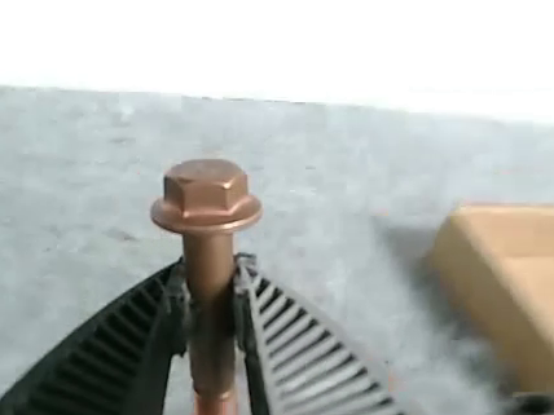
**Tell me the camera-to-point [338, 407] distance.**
3.5 inches

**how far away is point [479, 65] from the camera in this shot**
21.8 inches

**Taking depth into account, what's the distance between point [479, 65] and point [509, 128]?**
3.7 inches

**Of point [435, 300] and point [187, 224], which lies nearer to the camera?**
point [187, 224]

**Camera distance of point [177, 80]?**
17.4 inches

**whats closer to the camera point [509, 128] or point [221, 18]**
point [221, 18]

